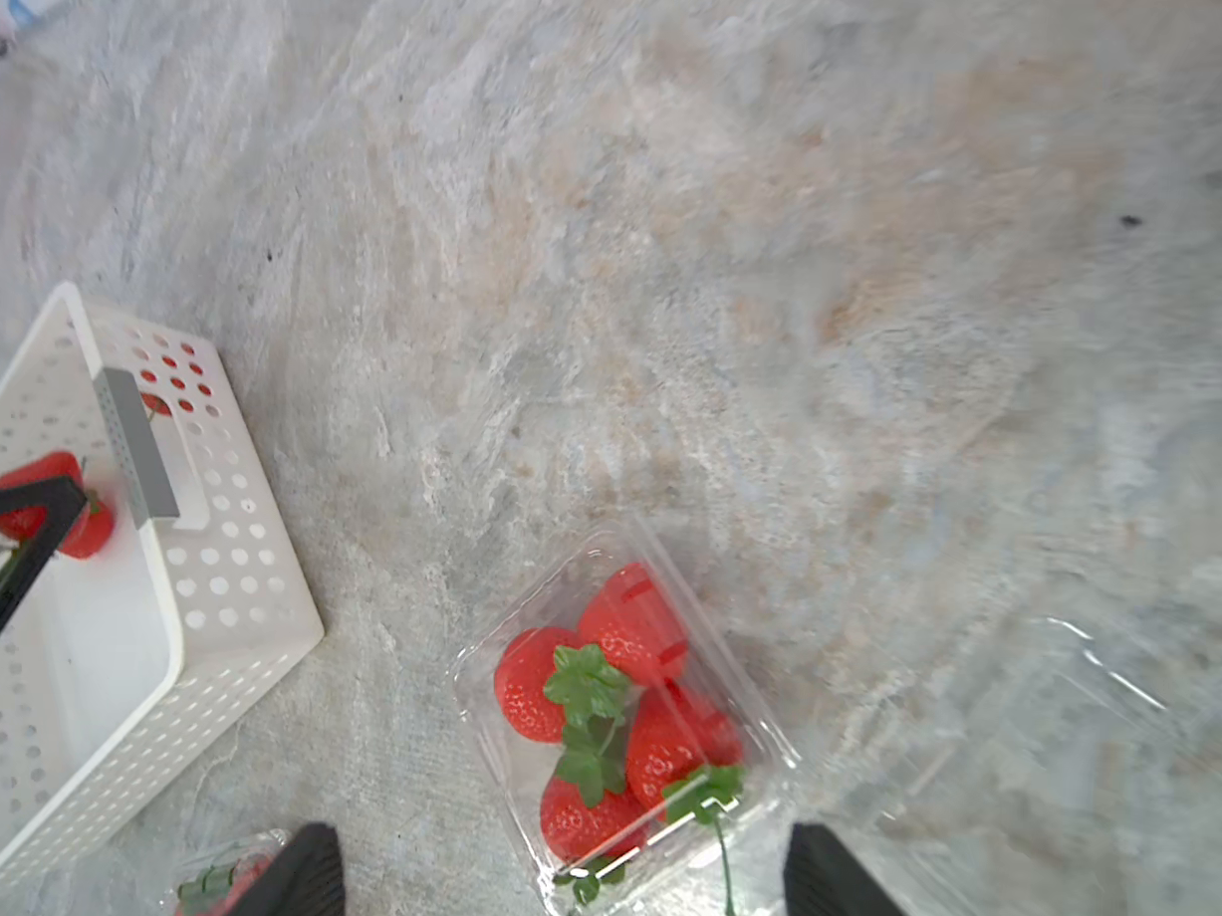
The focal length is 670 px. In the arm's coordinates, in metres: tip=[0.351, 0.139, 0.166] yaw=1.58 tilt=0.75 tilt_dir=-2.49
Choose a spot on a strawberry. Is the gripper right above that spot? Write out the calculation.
Strawberry: pixel (632, 624)
Going straight down, the gripper lands at: (801, 686)
Offset right in the image ≈ -0.045 m
Offset up in the image ≈ 0.020 m
Image right, in the arm's axes = (cos(yaw), sin(yaw)) = (cos(1.58), sin(1.58)) = (-0.009, 1.000)
Image up, in the arm's axes = (-sin(yaw), cos(yaw)) = (-1.000, -0.009)
Move = offset right · image right + offset up · image up = -0.045 · (-0.009, 1.000) + 0.020 · (-1.000, -0.009) = (-0.020, -0.045) m
Goal = tip + move = (0.351, 0.139) + (-0.020, -0.045) = (0.331, 0.094) m
Distance to move = √((-0.020)² + (-0.045)²) = 0.049 m
Lined up (within 0.02 m)? 0.049 ≥ 0.02, so no
